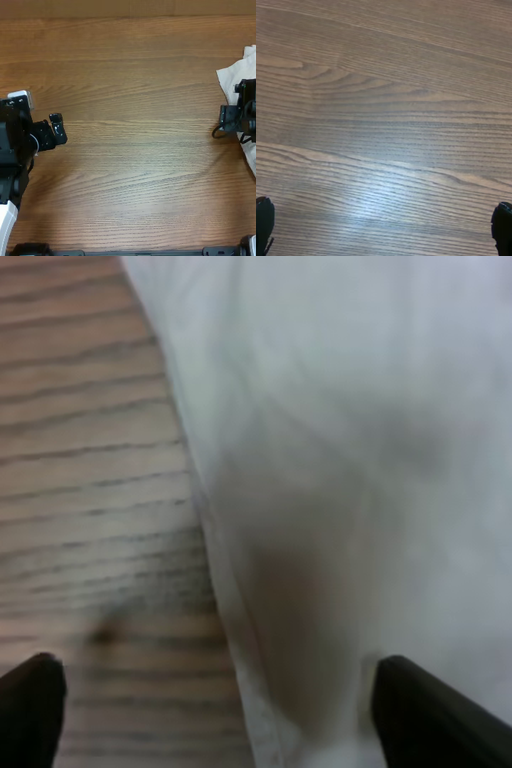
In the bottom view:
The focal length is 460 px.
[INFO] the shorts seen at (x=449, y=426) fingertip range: 94 mm
